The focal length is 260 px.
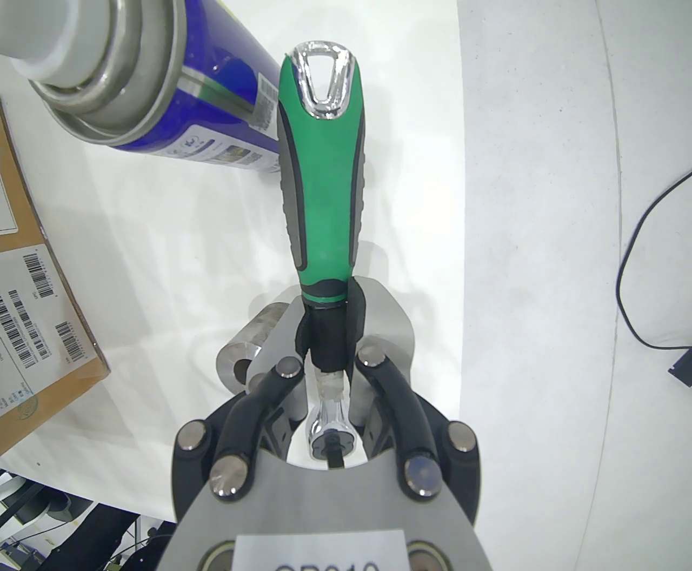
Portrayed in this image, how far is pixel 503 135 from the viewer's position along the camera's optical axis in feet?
1.83

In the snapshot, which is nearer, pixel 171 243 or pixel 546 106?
pixel 171 243

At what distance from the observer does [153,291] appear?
191 millimetres

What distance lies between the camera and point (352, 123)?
75 mm

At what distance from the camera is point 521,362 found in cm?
72.2

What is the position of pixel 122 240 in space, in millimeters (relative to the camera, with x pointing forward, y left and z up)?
(179, 146, 32)

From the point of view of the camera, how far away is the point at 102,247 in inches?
7.26

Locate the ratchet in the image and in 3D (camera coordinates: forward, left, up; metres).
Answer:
(325, 178), at (0.082, 0.002, 0.034)

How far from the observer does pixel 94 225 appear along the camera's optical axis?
17.9cm

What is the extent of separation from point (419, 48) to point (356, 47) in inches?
1.15

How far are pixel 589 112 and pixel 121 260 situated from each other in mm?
867

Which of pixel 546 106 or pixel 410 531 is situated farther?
pixel 546 106

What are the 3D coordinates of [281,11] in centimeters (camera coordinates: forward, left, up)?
(11.4, 2.4, 13.0)

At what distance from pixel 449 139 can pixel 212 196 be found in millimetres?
134

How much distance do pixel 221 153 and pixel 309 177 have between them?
0.04m

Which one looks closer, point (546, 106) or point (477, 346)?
point (546, 106)

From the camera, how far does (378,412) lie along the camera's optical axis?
76mm

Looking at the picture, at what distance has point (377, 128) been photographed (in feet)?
0.41
